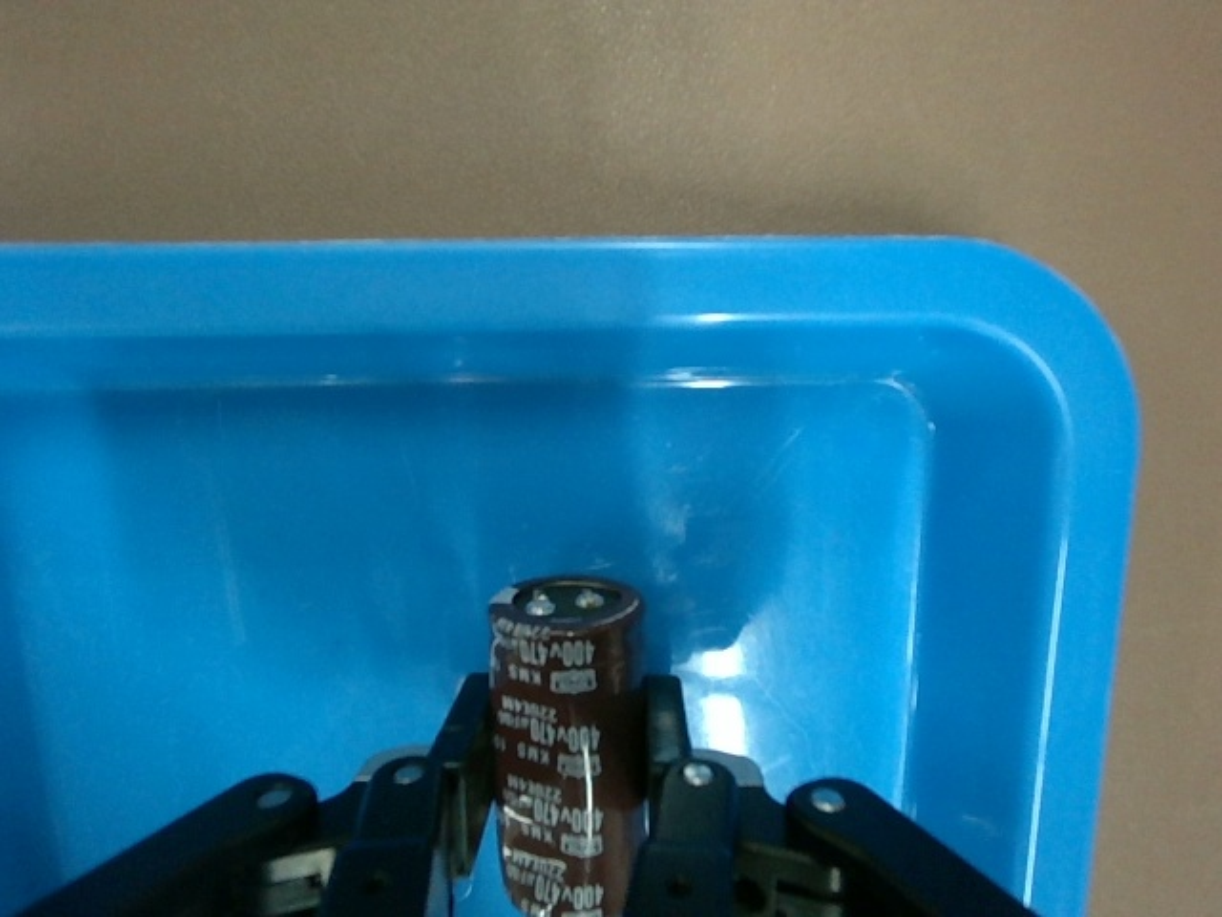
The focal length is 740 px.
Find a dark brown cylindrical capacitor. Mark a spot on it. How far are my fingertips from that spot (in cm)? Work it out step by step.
Where the fingertips would meet: at (570, 746), depth ≈ 16.4 cm
Dark brown cylindrical capacitor: at (566, 631), depth ≈ 12.6 cm
Ahead = object depth − fingertip depth = 12.6 − 16.4 = -3.8 cm
Right of the fingertips ≈ 0.2 cm
Down from the fingertips ≈ -3.4 cm
Total distance = √(ahead² + right² + down²) = √((-3.8)² + 0.2² + (-3.4)²) = 5.1 cm
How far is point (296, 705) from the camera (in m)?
0.160
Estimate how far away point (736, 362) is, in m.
0.142
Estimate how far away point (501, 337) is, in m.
0.123
